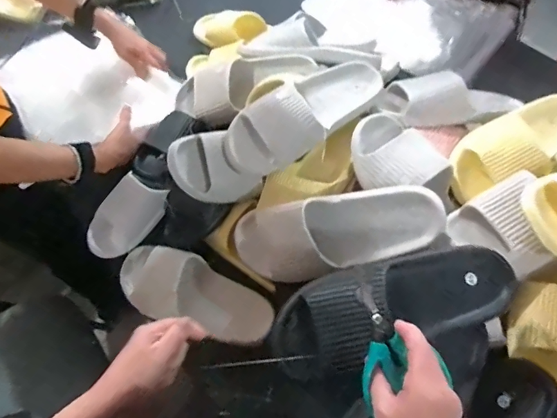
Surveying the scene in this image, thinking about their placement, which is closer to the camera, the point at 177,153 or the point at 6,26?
the point at 177,153

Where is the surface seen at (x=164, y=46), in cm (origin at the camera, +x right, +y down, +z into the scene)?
(-27.7, -39.6, 105.2)

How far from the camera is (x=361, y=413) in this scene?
426 mm

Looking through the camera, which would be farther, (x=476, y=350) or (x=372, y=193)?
(x=372, y=193)

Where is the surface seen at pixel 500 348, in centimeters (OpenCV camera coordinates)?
(29.7, 18.6, 57.6)

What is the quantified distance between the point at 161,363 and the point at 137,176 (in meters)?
0.371

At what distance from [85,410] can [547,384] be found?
51.7 cm

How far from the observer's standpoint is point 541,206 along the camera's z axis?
0.517 m

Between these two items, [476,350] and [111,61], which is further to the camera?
[111,61]

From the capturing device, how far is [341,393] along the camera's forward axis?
44.4 centimetres

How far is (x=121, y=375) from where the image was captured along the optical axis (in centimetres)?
44.9

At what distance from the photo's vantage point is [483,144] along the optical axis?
656mm

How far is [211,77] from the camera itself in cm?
73.1

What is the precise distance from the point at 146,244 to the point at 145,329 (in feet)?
0.864

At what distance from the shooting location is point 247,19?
3.099 feet

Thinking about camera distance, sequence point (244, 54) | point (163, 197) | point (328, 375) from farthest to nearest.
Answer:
point (244, 54), point (163, 197), point (328, 375)

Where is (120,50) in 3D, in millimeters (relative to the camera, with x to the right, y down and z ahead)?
(-332, -334, 908)

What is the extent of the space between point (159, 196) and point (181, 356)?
318 mm

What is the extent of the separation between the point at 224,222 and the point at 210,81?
240 millimetres

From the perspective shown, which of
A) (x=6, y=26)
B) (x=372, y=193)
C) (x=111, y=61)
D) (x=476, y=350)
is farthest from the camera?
(x=6, y=26)

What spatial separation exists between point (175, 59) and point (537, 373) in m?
0.969

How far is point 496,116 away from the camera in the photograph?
68.2 cm

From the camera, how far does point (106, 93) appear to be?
36.06 inches
